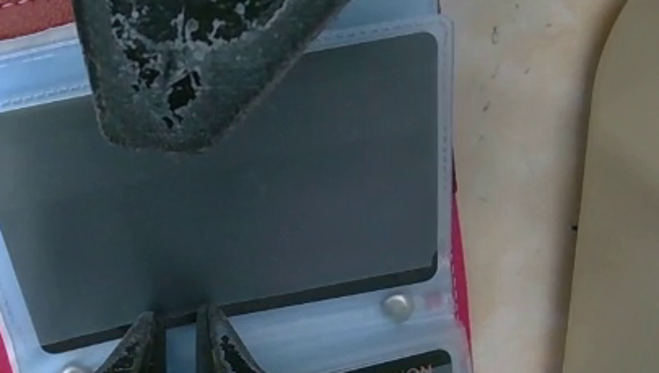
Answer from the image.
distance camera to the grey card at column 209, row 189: 13cm
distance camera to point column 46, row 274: 13cm
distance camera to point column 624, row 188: 15cm
